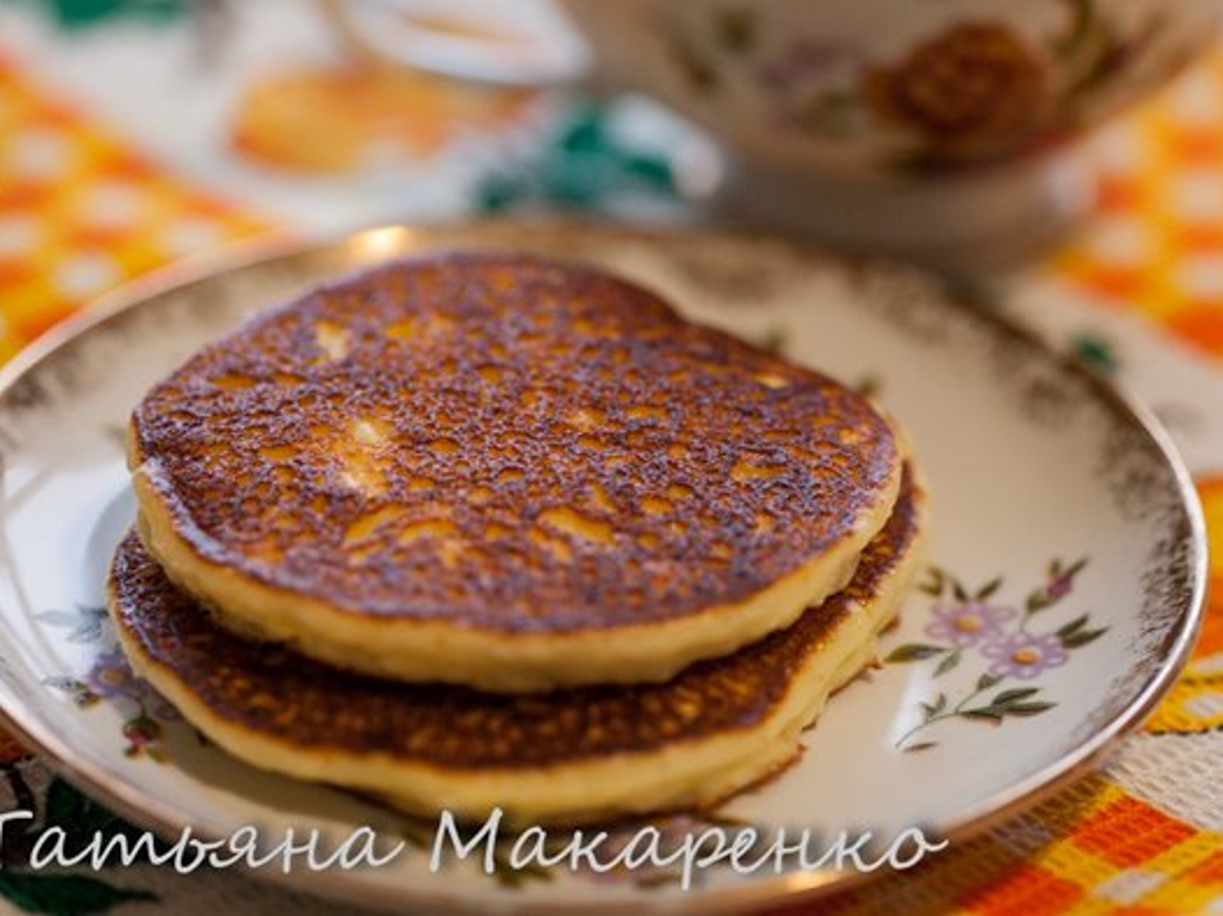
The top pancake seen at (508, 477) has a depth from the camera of 12.8 inches.
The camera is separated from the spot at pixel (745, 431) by 13.4 inches.
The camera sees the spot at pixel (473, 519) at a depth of 12.5 inches.
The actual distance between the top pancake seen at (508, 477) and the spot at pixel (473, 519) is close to 0.4 inches.
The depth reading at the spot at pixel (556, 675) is 11.9 inches.
